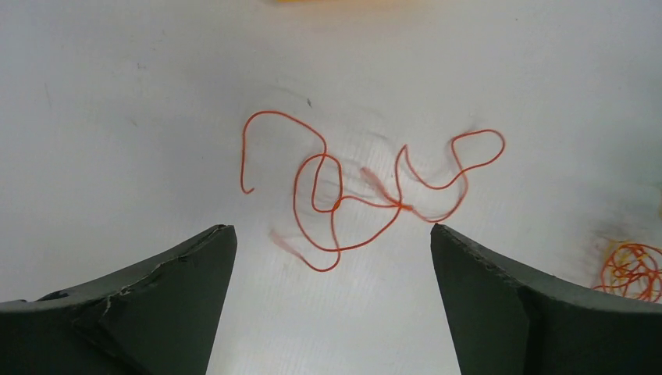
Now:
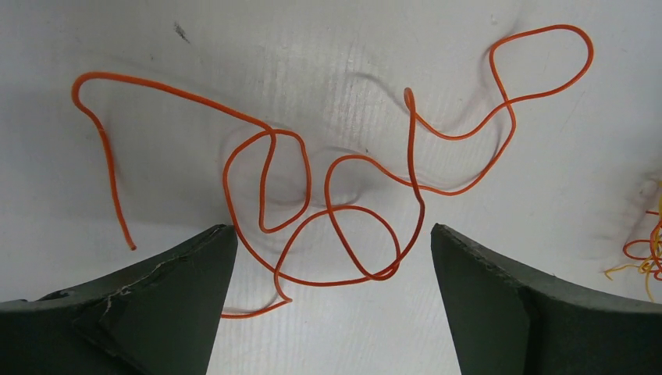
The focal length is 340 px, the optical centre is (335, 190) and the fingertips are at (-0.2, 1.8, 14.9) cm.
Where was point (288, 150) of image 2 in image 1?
[331, 167]
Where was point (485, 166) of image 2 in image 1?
[450, 210]
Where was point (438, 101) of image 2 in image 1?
[422, 161]
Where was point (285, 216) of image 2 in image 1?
[327, 204]
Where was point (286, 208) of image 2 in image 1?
[328, 200]
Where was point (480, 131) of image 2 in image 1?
[447, 188]
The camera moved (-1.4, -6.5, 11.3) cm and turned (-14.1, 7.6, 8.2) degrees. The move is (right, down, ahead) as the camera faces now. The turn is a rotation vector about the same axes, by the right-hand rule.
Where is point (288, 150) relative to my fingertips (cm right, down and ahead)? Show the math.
Match in image 1: (331, 167)
Lens distortion: small
With the camera's turn undone = (331, 167) rotated by (14.1, -7.6, -8.2) degrees = (274, 83)
Parallax in y = 83 − 150 = -67 px
Pixels from centre = 83 − 190 = -107 px
Depth = (focal length × move down − pixels from centre × move ahead) / parallax = (340 × (-6.5) − (-107) × 11.3) / (-67) = (-2210 − (-1209.1)) / (-67) = -1000.9 / (-67) = 14.9 cm
Right of the camera = (x − centre x) × depth / focal length = (288 − 335) × 14.9 / 340 = -2.1 cm
Down from the camera = (y − centre y) × depth / focal length = (150 − 190) × 14.9 / 340 = -1.8 cm
From the fingertips = (right, down, depth) − fingertips = (-2.1, -1.8, 14.9) − (-0.2, 1.8, 14.9) = (-1.9, -3.6, 0.0) cm
Between the fingers? no
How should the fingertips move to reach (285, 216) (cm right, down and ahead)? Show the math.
Match in image 1: (327, 204)
Lens distortion: small
With the camera's turn undone = (327, 204) rotated by (14.1, -7.6, -8.2) degrees = (277, 124)
Parallax in y = 124 − 216 = -92 px
Pixels from centre = 124 − 190 = -66 px
Depth = (focal length × move down − pixels from centre × move ahead) / parallax = (340 × (-6.5) − (-66) × 11.3) / (-92) = (-2210 − (-745.8)) / (-92) = -1464.2 / (-92) = 15.9 cm
Right of the camera = (x − centre x) × depth / focal length = (285 − 335) × 15.9 / 340 = -2.3 cm
Down from the camera = (y − centre y) × depth / focal length = (216 − 190) × 15.9 / 340 = 1.2 cm
From the fingertips = (right, down, depth) − fingertips = (-2.3, 1.2, 15.9) − (-0.2, 1.8, 14.9) = (-2.1, -0.6, 1.0) cm
Between the fingers? maybe
